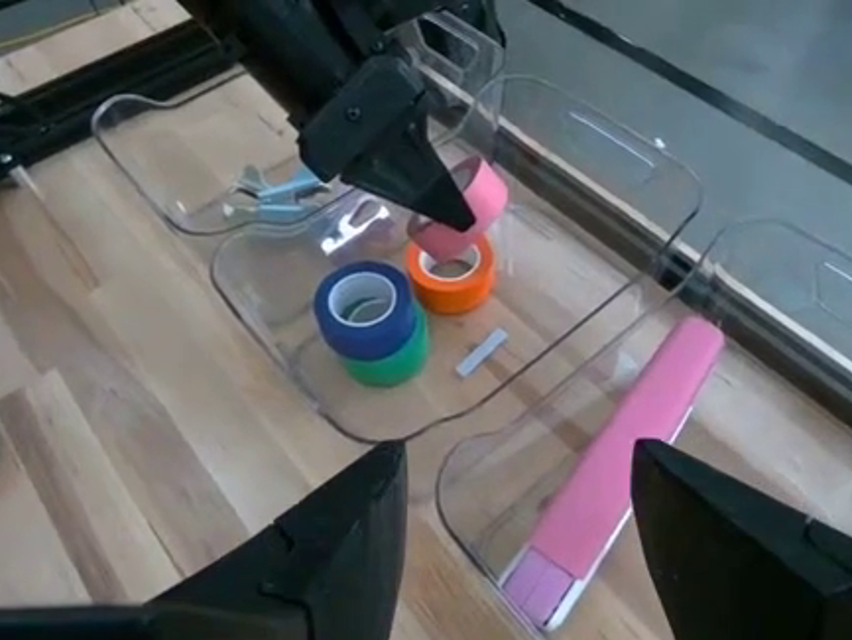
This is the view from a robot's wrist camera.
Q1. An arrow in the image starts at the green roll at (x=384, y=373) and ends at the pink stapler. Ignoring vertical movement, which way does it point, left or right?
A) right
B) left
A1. A

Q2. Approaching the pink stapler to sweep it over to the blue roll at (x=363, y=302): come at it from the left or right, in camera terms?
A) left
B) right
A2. B

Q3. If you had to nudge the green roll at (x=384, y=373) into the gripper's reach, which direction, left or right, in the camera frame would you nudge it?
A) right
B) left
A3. A

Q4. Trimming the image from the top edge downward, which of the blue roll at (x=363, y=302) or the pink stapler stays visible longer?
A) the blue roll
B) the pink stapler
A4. B

